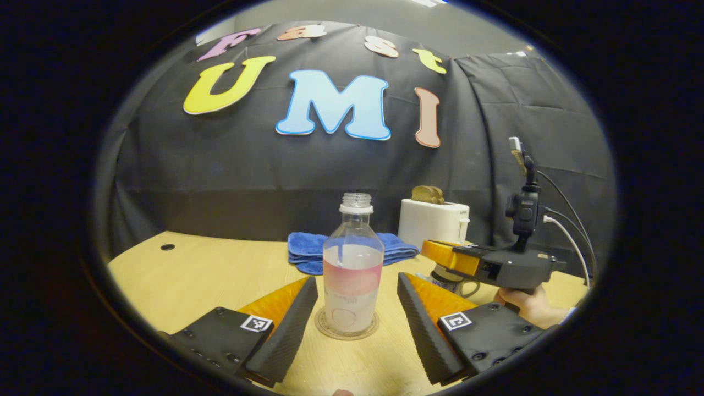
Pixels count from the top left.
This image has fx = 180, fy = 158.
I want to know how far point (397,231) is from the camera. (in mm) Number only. 574
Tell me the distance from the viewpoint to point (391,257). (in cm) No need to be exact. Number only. 42
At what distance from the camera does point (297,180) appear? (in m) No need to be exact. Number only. 0.49
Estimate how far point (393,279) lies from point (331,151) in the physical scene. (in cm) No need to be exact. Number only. 43
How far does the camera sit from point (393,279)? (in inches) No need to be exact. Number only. 14
